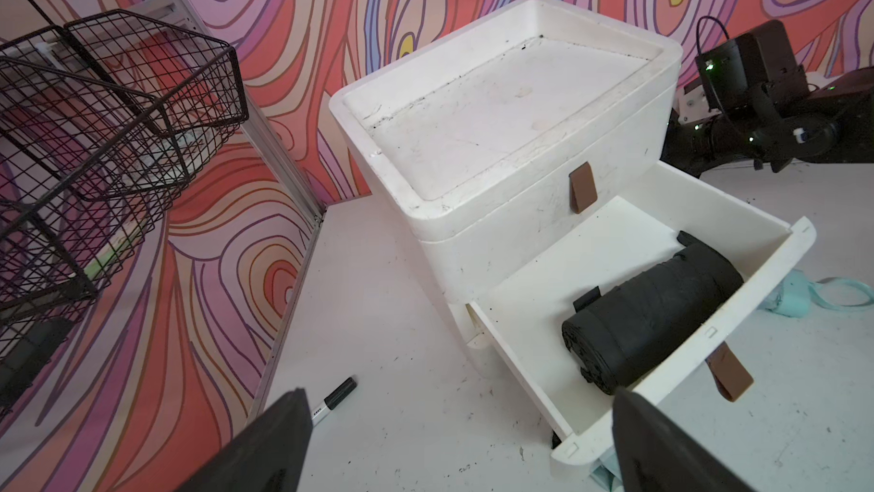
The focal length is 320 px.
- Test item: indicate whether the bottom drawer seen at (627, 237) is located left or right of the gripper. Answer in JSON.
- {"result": "right"}
